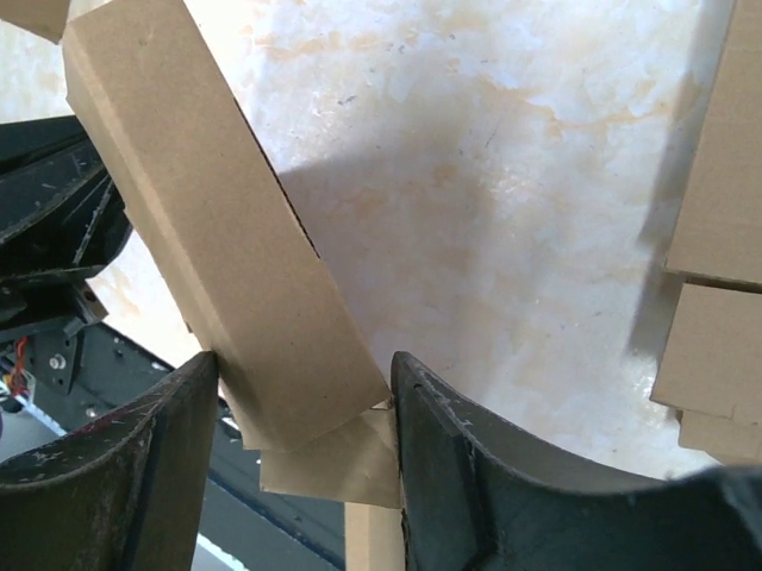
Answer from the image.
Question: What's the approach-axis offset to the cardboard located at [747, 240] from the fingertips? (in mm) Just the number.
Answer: 66

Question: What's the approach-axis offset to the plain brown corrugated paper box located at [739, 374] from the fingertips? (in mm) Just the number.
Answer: 30

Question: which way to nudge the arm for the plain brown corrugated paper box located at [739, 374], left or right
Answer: right

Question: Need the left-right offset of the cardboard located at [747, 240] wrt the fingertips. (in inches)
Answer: 7.0 to the right

